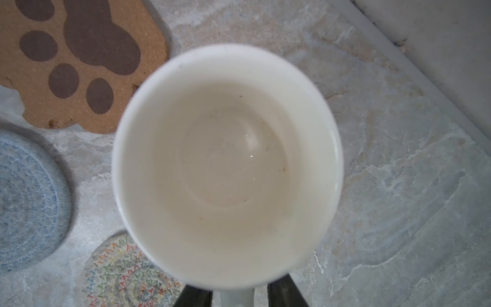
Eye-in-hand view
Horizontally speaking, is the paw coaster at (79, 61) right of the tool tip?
No.

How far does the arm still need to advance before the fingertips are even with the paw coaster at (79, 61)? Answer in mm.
88

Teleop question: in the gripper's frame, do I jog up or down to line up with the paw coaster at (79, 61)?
up

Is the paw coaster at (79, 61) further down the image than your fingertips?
No.

